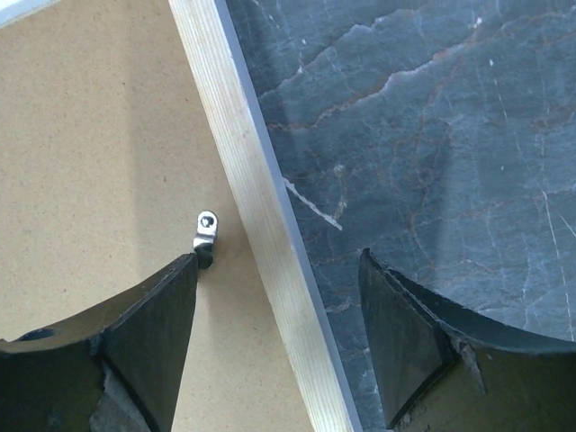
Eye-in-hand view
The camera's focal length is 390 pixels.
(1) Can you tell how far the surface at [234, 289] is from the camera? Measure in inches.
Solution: 6.2in
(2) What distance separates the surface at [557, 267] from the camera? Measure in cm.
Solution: 14.6cm
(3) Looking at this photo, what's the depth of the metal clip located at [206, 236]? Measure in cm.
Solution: 15.1cm
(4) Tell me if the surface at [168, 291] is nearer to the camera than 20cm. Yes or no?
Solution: yes
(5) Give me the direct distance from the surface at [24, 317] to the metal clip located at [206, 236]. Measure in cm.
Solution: 9.4cm
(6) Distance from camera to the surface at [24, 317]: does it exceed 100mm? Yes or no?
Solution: yes
